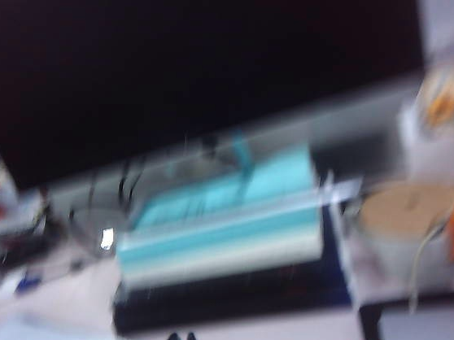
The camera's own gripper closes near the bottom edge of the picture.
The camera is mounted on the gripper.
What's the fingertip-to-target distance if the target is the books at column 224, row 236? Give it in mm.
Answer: roughly 336 mm
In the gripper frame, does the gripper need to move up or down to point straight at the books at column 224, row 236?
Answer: down
